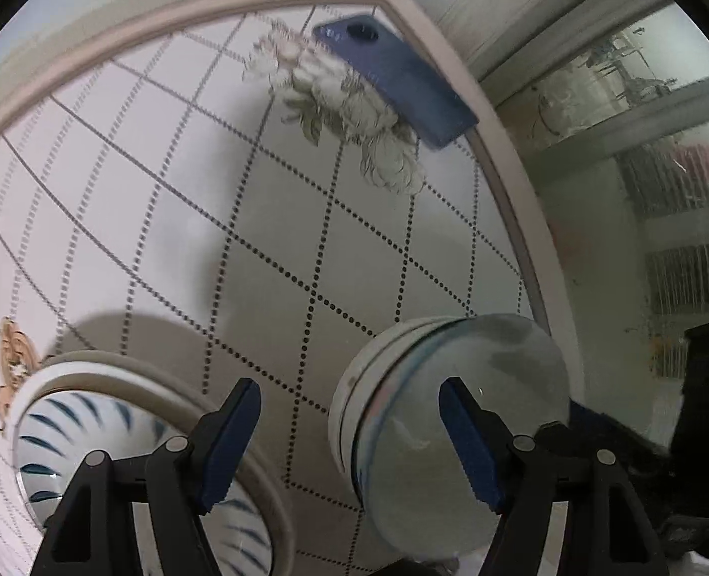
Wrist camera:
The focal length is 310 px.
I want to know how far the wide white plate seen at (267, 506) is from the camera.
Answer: That's 0.125 m.
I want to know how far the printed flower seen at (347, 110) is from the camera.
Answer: That's 0.199 m.
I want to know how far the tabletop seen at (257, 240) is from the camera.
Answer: That's 0.175 m.
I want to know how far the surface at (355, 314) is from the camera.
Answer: That's 0.189 m.
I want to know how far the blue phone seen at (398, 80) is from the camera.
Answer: That's 0.207 m.
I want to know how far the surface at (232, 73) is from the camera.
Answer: That's 0.176 m.
